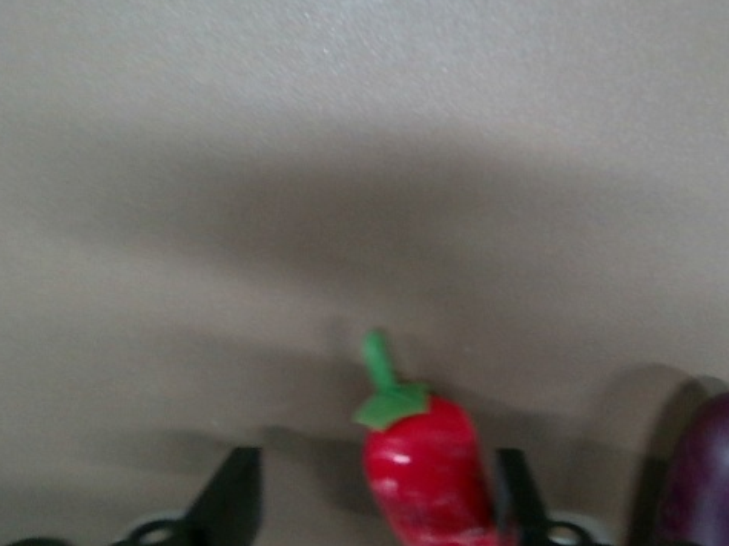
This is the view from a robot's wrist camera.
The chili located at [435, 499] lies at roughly 14.4 cm from the camera.
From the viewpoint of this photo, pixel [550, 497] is 17.0 cm away.
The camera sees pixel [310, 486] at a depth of 16.9 cm.
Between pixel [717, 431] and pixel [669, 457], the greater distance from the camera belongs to pixel [669, 457].
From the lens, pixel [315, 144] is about 14.2 cm away.
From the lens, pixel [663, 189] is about 14.3 cm away.
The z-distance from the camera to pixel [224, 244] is 14.9 cm.
